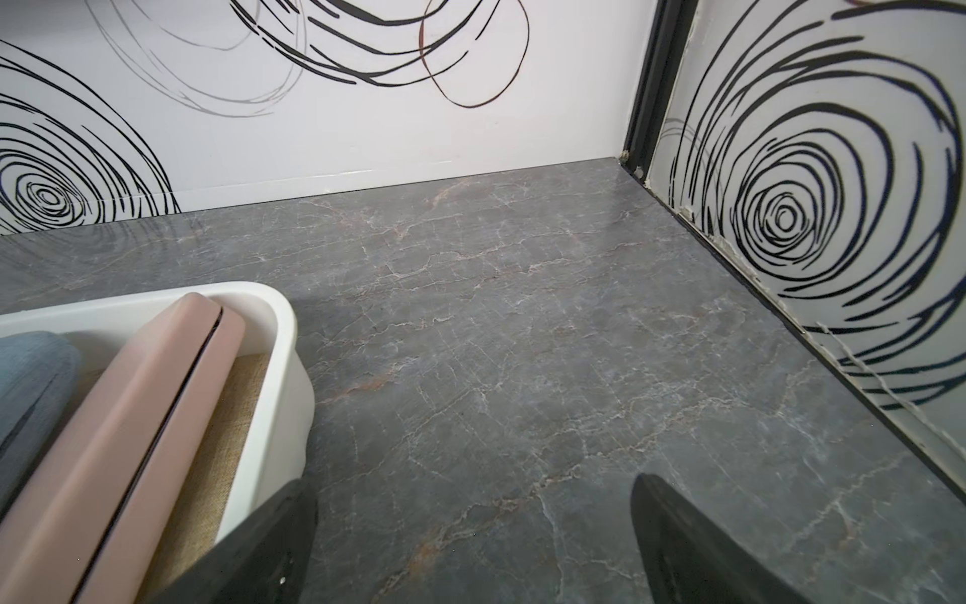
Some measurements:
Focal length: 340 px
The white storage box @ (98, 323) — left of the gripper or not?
yes
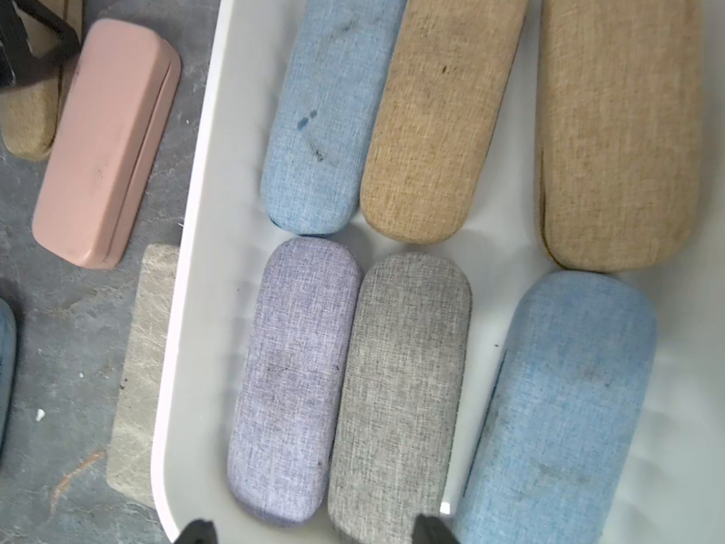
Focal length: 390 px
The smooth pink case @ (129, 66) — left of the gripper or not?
yes
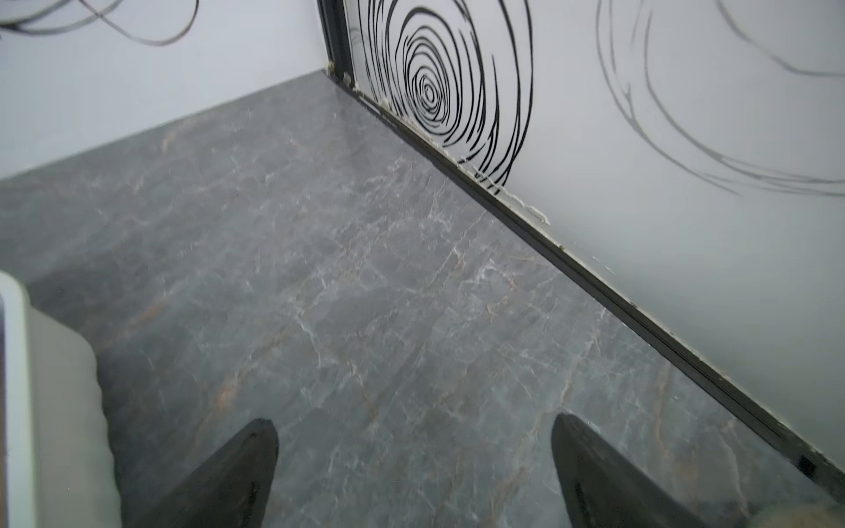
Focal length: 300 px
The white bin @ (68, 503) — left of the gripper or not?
yes
